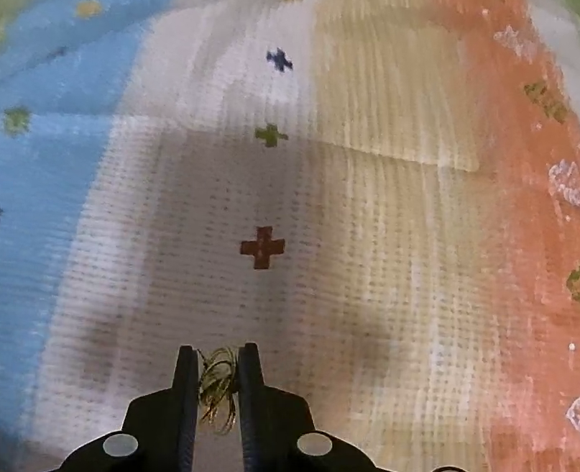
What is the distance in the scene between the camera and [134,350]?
0.164 meters

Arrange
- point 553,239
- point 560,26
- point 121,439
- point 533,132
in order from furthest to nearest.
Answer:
point 560,26 > point 533,132 > point 553,239 > point 121,439

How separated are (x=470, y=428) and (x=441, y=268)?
0.242ft

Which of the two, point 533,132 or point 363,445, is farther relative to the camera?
point 533,132

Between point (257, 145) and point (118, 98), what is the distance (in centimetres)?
8.1

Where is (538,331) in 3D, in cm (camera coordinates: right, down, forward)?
(12.6, 4.5, 19.2)

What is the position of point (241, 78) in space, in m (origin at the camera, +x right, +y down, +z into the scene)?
(-0.025, -0.086, 0.229)

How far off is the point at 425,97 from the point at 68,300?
218mm

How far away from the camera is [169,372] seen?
0.163m

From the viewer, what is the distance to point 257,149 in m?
0.210

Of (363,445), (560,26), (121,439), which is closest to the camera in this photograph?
(121,439)

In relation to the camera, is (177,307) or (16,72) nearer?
(177,307)

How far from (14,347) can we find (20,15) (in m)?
0.243

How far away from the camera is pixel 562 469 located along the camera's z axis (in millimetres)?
165

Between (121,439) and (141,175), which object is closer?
(121,439)

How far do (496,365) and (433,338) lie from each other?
1.43 inches

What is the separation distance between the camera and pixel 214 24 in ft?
0.802

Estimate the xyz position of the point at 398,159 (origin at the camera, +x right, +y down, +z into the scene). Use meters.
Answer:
(0.056, -0.039, 0.220)

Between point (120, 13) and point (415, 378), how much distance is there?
277mm

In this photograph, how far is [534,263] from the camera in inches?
8.14

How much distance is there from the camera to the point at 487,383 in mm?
178

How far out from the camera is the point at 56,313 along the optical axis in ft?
0.545

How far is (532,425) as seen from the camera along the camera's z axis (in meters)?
0.173
